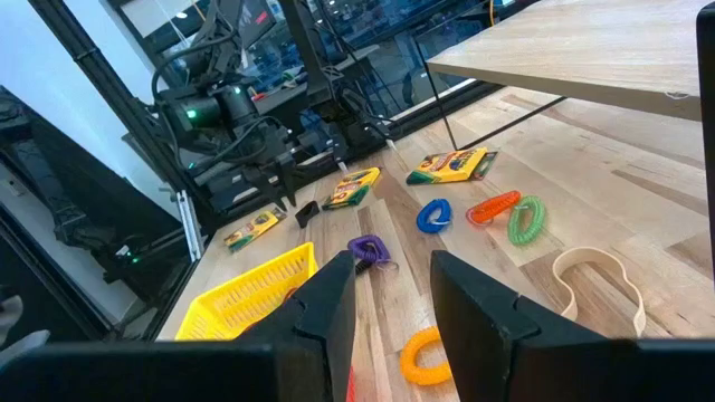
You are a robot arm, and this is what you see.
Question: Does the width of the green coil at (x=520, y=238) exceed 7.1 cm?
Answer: no

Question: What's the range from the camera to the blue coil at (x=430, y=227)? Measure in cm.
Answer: 40.6

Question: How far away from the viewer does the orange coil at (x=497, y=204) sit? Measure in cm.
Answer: 37.9

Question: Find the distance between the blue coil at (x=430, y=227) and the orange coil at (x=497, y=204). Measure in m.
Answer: 0.076

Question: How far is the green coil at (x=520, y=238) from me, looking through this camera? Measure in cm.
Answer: 32.8

